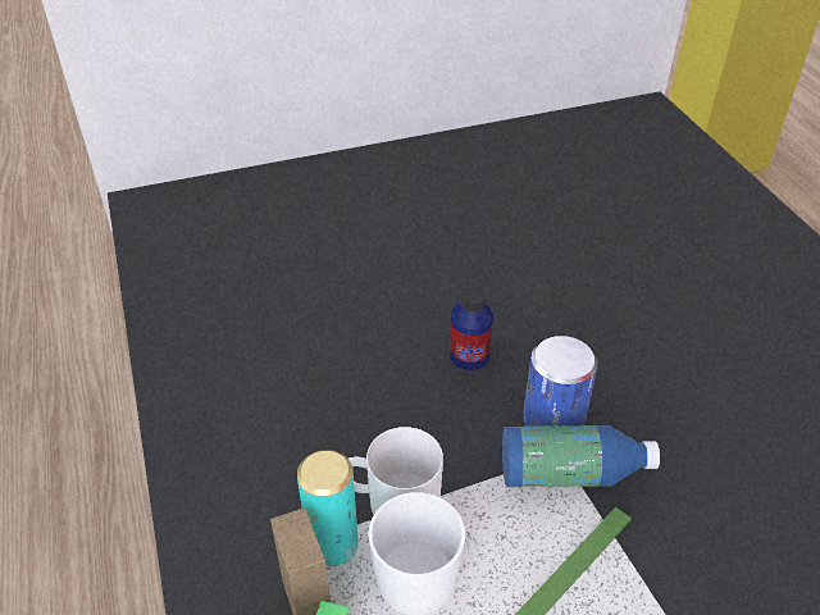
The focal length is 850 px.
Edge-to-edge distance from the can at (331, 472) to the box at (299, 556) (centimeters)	0.9
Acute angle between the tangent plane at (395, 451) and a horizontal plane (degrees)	89
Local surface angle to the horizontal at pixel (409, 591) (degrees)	86
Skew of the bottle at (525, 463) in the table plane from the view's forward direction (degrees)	89
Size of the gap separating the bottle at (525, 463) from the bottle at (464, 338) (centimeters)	13.2
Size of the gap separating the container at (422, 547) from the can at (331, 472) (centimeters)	2.3
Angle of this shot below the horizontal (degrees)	43
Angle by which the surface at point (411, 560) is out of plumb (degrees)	90
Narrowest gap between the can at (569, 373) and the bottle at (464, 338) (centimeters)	8.1
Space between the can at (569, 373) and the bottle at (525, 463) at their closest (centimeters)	1.1
